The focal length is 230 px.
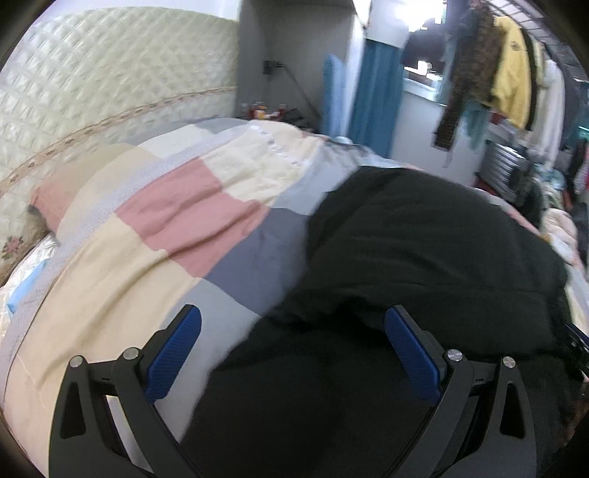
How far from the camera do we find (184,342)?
0.09 meters

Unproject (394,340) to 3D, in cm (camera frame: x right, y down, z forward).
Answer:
(5.1, 4.9, 9.7)

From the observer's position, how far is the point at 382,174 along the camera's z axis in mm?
218

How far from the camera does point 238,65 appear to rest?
2.445 feet

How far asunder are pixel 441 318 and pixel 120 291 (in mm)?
301

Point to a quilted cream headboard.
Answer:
[92, 92]

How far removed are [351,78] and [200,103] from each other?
3.426ft

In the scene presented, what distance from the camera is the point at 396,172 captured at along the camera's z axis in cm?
21.0

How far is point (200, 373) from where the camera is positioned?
6.27 inches

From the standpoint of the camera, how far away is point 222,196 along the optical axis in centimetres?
37.2

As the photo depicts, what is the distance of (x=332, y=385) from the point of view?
14.4 cm

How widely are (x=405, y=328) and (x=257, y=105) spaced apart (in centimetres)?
123.9

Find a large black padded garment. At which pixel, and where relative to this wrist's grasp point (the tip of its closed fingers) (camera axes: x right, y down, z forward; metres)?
(423, 249), offset (0.102, -0.028, 0.024)

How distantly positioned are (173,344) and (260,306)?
0.15 metres

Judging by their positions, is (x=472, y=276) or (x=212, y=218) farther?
(x=212, y=218)

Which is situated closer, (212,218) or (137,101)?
(212,218)

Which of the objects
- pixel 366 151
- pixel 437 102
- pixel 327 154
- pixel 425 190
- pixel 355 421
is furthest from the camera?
pixel 437 102

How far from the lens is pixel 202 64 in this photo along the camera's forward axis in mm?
554

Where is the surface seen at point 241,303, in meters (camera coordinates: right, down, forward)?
(-0.053, 0.065, 0.227)

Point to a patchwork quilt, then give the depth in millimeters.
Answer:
(177,220), 295 millimeters
